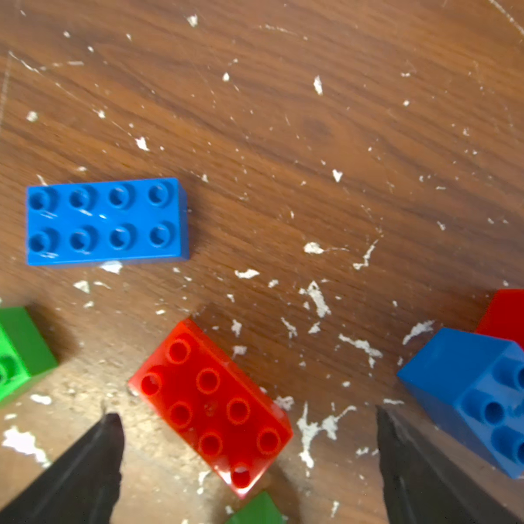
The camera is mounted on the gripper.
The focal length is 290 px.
(1) To find the blue square brick at <470, 377> in a copy of this photo rotated 180 degrees, should you look on the right or left?
Solution: left
(2) If a plan requires the blue square brick at <470, 377> to be left of the gripper in the camera view, is that requirement met?
Solution: no
